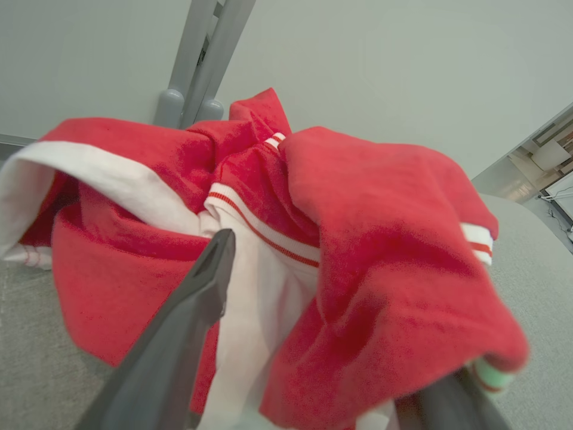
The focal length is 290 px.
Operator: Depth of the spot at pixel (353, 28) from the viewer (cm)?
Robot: 47.9 cm
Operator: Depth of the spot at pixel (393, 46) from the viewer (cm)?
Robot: 52.5 cm
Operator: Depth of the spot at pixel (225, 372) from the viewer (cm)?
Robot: 10.4 cm
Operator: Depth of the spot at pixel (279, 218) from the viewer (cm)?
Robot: 12.9 cm
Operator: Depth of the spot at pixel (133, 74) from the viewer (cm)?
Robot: 43.2 cm
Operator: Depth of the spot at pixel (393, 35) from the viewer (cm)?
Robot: 50.8 cm
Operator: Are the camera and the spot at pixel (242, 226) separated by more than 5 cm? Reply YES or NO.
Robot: YES
